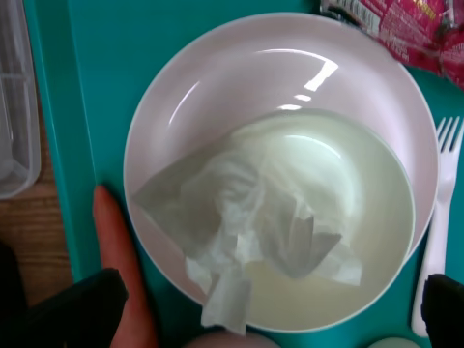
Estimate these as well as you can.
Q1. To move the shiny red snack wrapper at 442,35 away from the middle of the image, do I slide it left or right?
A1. Right.

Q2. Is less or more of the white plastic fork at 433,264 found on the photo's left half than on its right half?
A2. Less.

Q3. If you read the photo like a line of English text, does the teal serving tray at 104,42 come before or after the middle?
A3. Before.

